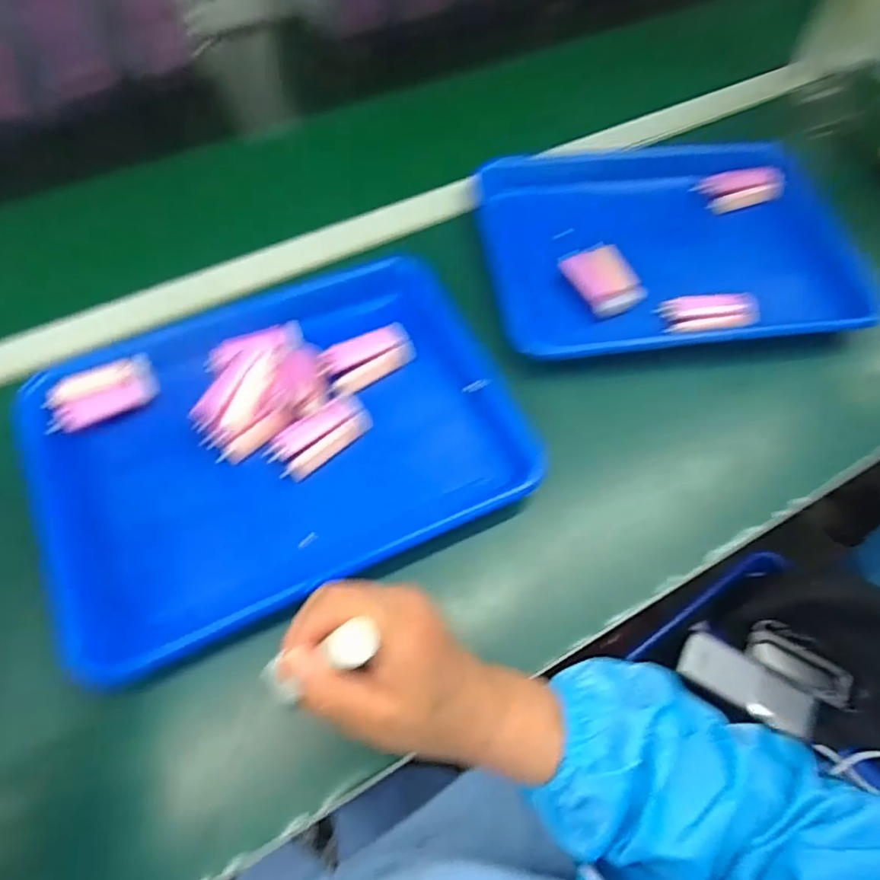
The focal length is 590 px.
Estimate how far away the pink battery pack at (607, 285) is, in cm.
52.9
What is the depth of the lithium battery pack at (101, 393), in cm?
44.7
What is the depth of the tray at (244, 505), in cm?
44.1
